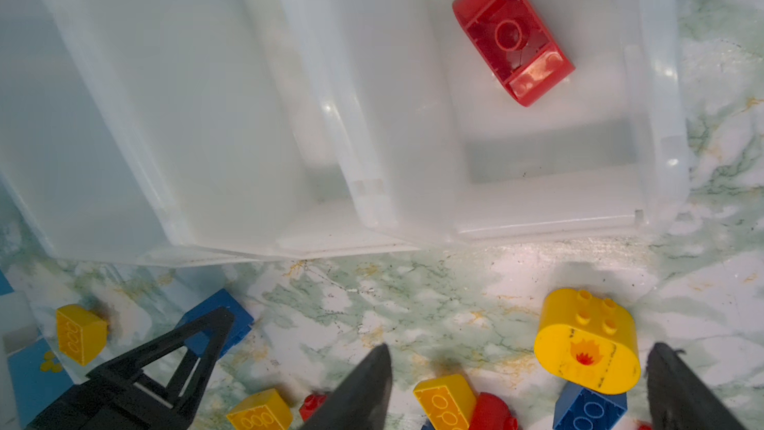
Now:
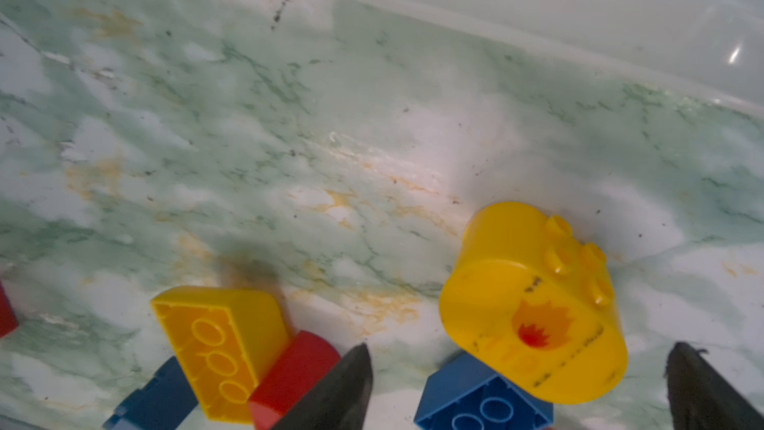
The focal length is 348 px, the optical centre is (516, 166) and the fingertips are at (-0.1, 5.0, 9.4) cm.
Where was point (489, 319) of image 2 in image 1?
[560, 356]
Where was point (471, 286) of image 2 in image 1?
[544, 342]
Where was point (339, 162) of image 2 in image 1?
[472, 296]
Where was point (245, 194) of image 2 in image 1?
[436, 325]
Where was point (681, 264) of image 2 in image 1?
[665, 293]
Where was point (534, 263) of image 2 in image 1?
[569, 321]
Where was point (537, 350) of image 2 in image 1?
[590, 366]
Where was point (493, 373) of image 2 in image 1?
[579, 386]
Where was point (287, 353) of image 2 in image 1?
[477, 406]
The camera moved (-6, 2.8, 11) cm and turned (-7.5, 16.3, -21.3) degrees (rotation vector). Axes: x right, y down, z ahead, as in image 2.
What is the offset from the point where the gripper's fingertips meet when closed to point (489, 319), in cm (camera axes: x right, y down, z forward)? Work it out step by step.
Same point in image 1: (560, 356)
Lens distortion: small, but non-square pixels can throw off triangulation
Estimated depth ≈ 10.5 cm
Right of the camera ≈ -0.8 cm
Down from the camera ≈ 4.3 cm
From the fingertips = (right, down, depth) - fingertips = (-0.8, 4.3, 10.5) - (-0.1, 5.0, 9.4) = (-0.7, -0.7, 1.1) cm
Would the fingertips close on that exact spot? maybe
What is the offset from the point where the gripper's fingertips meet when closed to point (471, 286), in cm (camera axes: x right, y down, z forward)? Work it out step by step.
Same point in image 1: (544, 342)
Lens distortion: small, but non-square pixels can throw off triangulation
Estimated depth ≈ 10.2 cm
Right of the camera ≈ -1.3 cm
Down from the camera ≈ 3.3 cm
From the fingertips = (right, down, depth) - fingertips = (-1.3, 3.3, 10.2) - (-0.1, 5.0, 9.4) = (-1.2, -1.7, 0.8) cm
Would the fingertips close on that exact spot? maybe
